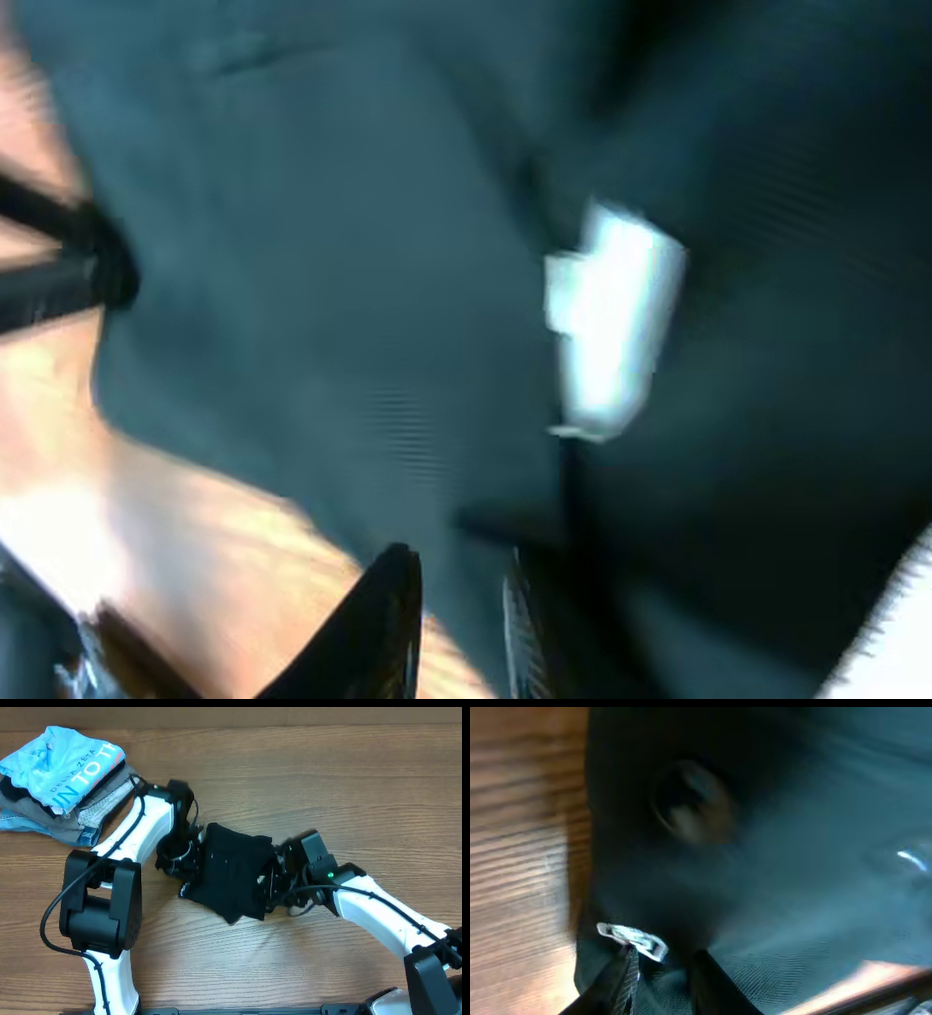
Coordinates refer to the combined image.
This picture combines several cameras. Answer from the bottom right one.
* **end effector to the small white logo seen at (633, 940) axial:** 1.4 cm
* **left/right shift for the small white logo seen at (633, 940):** left: 1.2 cm
